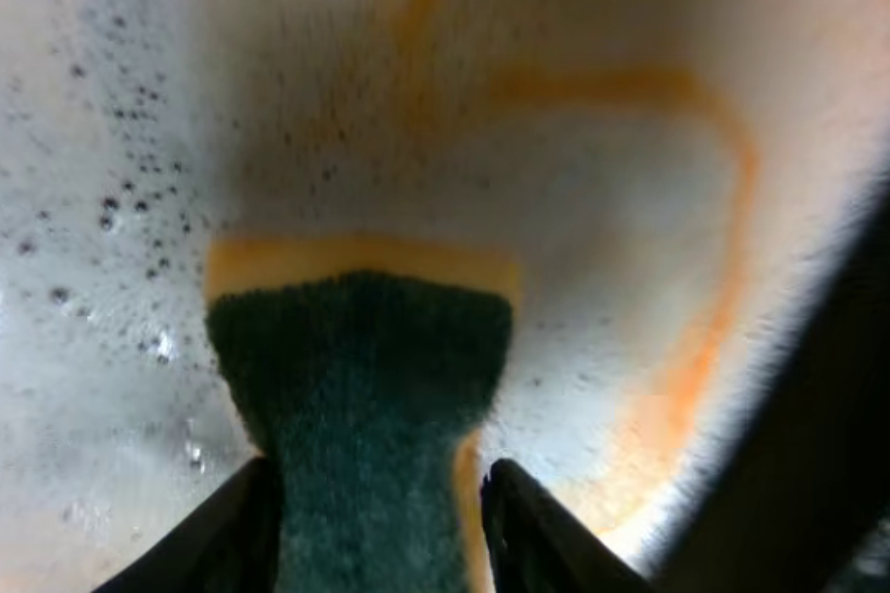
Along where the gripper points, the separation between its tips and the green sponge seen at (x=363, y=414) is 1.5 cm.
